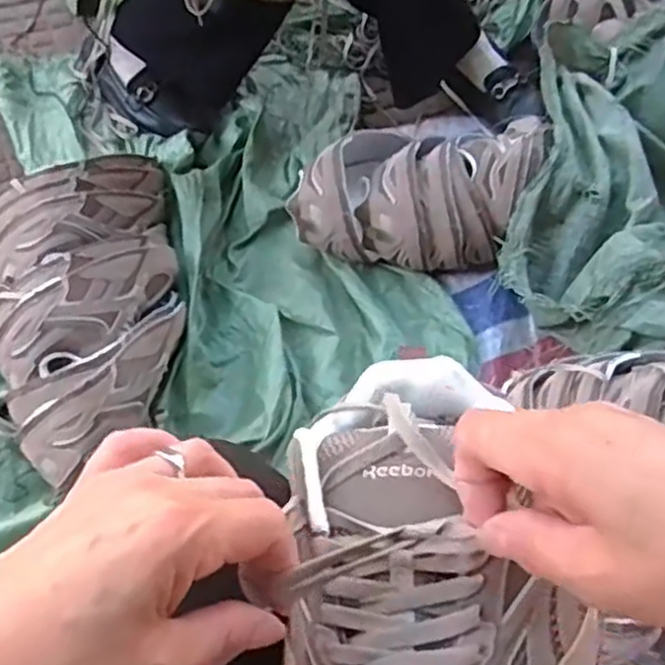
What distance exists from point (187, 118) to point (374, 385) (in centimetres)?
87.7

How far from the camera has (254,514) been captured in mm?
270

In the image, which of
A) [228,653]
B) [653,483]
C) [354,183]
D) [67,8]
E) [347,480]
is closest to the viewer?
[653,483]

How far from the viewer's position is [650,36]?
1.118 m

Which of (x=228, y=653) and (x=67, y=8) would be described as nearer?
(x=228, y=653)

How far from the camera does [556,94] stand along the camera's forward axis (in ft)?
3.425

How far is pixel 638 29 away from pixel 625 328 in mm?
511

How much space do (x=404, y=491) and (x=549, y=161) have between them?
2.376ft

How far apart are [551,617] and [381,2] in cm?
94.3

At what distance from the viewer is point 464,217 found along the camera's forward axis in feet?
3.186

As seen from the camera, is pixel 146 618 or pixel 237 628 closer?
pixel 146 618

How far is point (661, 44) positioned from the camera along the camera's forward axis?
3.686 ft

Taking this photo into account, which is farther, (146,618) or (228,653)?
(228,653)

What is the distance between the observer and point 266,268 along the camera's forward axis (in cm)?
102.7

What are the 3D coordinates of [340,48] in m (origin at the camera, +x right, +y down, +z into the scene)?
(0.015, -0.493, 1.274)

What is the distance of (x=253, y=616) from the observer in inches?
11.06

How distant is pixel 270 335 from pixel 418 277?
0.813 ft

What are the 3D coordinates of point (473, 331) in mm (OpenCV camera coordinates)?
(192, -2, 1007)

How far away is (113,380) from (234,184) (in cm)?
40.2

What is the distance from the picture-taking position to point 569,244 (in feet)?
3.261

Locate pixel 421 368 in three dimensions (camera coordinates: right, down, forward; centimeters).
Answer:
(4.7, 1.9, 38.8)

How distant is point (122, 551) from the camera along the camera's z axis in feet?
0.789

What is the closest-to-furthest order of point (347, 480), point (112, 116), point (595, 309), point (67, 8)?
point (347, 480), point (595, 309), point (112, 116), point (67, 8)
